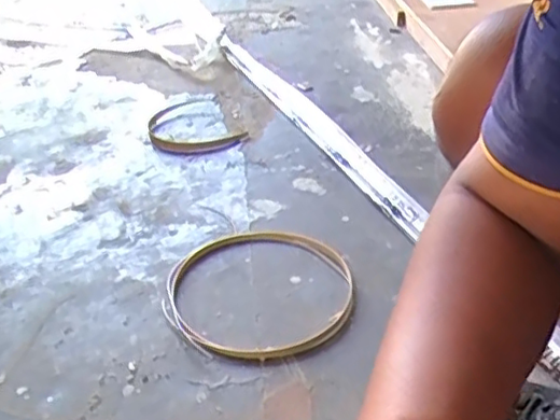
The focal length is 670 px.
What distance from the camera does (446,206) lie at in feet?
1.28

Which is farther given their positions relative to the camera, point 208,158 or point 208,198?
point 208,158

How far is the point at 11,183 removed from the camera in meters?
1.23

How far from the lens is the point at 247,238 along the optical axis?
103.0 cm

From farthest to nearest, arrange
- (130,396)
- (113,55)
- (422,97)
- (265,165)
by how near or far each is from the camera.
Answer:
1. (113,55)
2. (422,97)
3. (265,165)
4. (130,396)

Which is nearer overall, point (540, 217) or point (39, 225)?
point (540, 217)

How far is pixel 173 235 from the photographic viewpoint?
1.06 meters

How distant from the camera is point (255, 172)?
1225 mm

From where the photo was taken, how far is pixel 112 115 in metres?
1.47

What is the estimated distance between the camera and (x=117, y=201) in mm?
1153

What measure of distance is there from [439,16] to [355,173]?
0.81m

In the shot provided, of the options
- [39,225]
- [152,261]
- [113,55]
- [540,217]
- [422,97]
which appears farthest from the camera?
[113,55]

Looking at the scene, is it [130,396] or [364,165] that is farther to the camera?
[364,165]

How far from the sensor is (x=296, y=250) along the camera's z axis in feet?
3.25

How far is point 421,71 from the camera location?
1665mm

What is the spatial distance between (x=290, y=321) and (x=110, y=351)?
22.9cm

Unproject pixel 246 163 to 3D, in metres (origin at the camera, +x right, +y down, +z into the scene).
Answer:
(-0.064, -0.088, 1.254)

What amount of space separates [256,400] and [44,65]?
4.787ft

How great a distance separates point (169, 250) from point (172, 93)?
0.68 metres

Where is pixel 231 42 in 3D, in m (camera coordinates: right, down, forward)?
(-0.138, -0.470, 1.880)

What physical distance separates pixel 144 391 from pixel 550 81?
0.60 m

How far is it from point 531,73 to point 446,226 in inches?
3.63

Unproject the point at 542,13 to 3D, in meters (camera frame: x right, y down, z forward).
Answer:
(0.126, -0.094, 0.328)
